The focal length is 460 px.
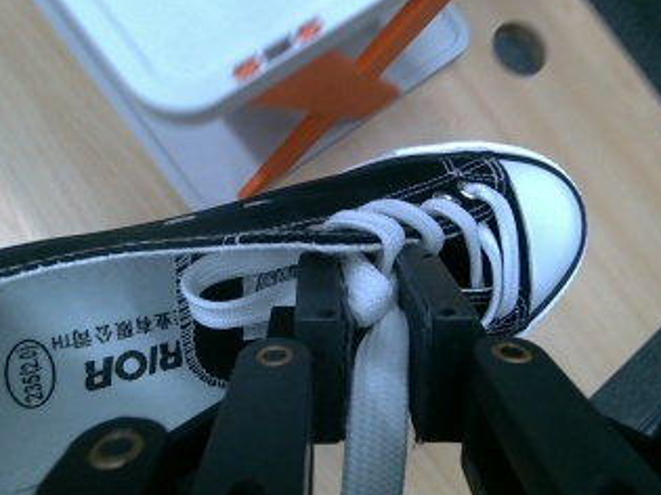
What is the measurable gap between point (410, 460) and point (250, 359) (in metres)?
0.294

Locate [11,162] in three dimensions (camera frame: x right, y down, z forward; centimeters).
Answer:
(-21.1, -5.6, 29.8)

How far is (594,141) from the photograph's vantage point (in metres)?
0.380

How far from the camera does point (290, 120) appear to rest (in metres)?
0.326

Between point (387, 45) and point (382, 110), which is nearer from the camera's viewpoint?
point (387, 45)

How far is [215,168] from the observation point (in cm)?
31.2

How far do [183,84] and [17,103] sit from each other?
0.764ft

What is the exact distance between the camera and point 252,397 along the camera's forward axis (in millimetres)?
61

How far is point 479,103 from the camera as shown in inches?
14.40

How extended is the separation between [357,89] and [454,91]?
144 mm

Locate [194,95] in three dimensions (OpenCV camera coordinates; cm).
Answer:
(-4.3, -4.8, 14.4)

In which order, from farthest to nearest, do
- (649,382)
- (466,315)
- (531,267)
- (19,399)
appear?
1. (649,382)
2. (531,267)
3. (19,399)
4. (466,315)

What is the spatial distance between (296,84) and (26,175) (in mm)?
214

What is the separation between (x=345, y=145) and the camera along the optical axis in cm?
34.1

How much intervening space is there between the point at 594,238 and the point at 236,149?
290mm

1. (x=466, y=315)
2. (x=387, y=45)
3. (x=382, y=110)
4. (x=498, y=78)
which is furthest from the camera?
(x=498, y=78)

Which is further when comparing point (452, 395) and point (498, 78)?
point (498, 78)

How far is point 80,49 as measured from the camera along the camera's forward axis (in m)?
0.313

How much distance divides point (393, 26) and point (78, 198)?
0.750 ft

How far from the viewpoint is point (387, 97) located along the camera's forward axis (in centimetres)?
31.0

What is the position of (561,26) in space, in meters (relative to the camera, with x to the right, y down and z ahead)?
(0.197, -0.190, 0.389)

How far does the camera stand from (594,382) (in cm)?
35.0
